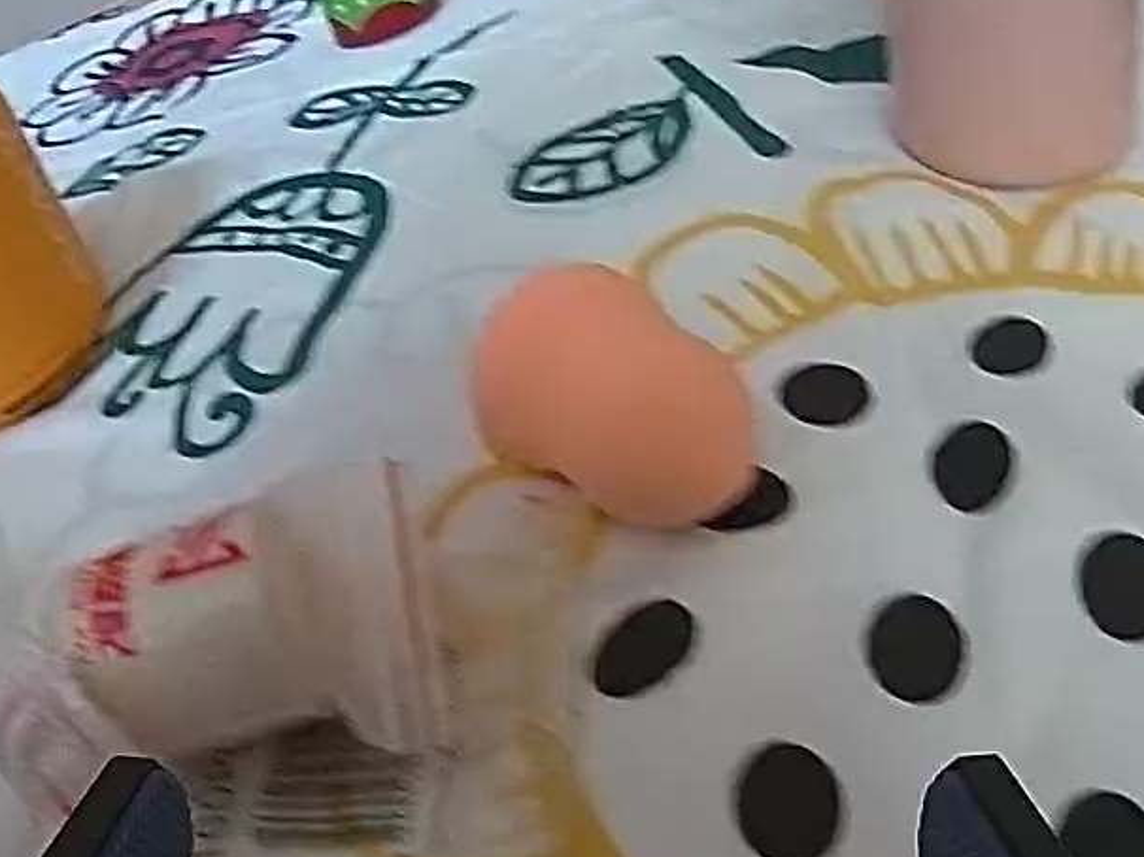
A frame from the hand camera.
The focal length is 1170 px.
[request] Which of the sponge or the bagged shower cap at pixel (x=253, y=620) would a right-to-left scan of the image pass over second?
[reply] The bagged shower cap
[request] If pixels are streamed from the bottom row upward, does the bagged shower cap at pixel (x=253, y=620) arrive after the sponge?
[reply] No
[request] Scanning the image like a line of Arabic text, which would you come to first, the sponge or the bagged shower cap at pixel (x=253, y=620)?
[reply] The sponge
